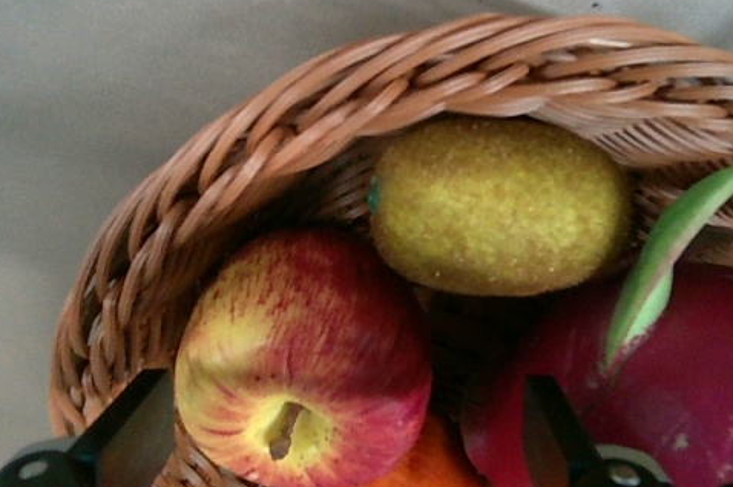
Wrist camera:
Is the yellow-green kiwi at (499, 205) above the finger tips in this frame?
yes
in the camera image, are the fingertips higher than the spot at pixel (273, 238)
no
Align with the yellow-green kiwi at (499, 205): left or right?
right
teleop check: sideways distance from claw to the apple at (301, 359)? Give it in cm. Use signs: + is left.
1.0
